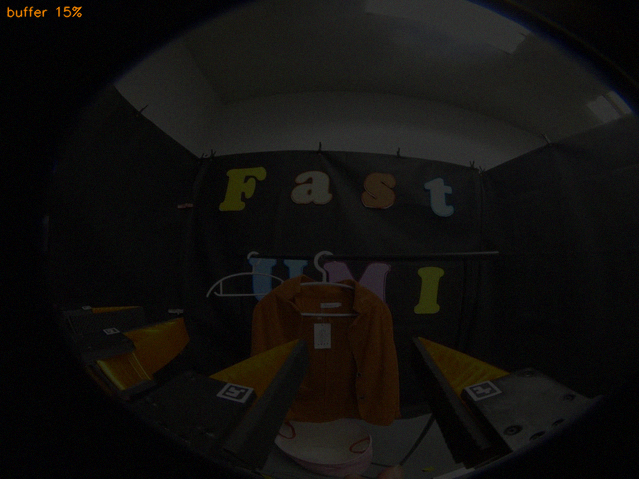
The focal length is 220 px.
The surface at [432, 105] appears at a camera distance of 64.3 in.
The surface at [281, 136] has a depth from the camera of 63.3 in.
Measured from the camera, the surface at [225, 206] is 46.1 in away.
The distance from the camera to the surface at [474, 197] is 44.1 in.
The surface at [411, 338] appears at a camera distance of 37.3 in.
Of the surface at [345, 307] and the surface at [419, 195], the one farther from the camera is the surface at [419, 195].
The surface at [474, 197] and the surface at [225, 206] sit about 61.9 in from each other.
